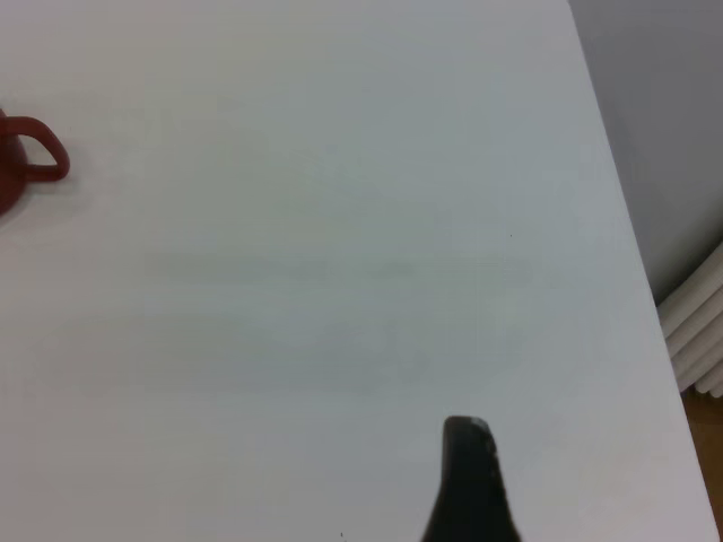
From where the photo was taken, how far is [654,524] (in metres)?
0.464

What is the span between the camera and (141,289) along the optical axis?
51.9 cm

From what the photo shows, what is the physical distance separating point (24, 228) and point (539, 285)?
0.407m

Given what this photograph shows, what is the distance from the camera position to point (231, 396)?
18.98 inches

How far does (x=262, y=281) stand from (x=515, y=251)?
20.9 cm

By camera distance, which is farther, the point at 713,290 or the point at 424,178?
the point at 713,290

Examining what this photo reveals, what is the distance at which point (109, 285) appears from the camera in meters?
0.518

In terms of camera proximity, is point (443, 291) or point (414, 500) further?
point (443, 291)

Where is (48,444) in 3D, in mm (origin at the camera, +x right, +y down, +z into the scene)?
(-201, 110, 454)

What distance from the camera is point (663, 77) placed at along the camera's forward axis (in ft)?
3.036

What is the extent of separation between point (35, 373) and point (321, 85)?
0.353 metres

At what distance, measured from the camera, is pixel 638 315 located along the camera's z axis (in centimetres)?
54.8

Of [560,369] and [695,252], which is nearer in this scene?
[560,369]

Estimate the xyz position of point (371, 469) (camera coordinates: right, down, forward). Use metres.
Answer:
(0.011, 0.130, 0.465)

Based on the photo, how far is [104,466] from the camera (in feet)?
1.476

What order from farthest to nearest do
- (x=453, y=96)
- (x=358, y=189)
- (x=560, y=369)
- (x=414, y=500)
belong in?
(x=453, y=96)
(x=358, y=189)
(x=560, y=369)
(x=414, y=500)

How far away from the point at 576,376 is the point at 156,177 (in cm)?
37.0

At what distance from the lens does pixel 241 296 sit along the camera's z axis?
52.4cm

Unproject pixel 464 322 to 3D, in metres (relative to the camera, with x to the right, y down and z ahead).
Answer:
(0.084, 0.035, 0.530)

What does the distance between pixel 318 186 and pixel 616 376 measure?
28.1 cm

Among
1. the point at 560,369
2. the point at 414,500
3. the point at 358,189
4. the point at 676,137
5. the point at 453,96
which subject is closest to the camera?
the point at 414,500

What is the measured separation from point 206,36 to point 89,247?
25.5 cm

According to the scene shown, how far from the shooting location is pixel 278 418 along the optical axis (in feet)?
1.566
